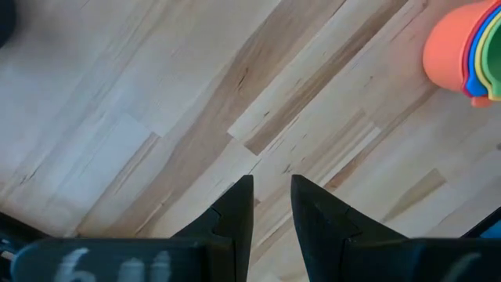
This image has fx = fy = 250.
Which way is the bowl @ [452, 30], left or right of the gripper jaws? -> Right
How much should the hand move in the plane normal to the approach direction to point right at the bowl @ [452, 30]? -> Right by 166 mm and up by 74 mm
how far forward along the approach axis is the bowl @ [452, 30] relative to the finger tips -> 146 mm
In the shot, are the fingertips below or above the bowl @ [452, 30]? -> Below
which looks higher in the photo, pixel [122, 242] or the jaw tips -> The jaw tips
